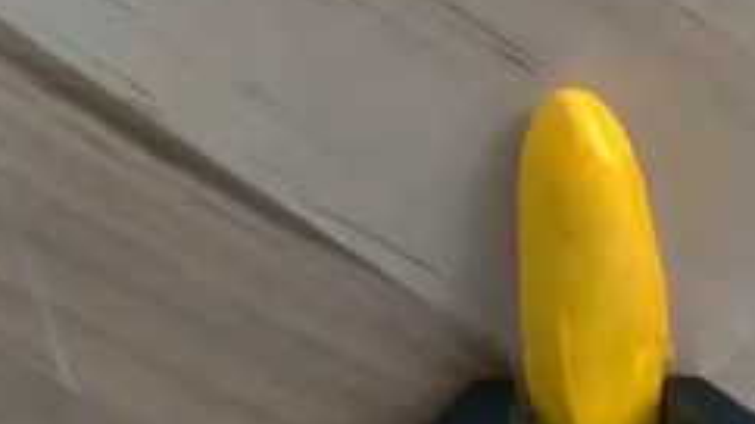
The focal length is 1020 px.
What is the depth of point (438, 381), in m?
0.11
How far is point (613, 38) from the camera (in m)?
0.10
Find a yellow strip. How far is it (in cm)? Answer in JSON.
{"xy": [591, 363], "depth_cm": 9.9}
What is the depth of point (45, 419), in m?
0.11
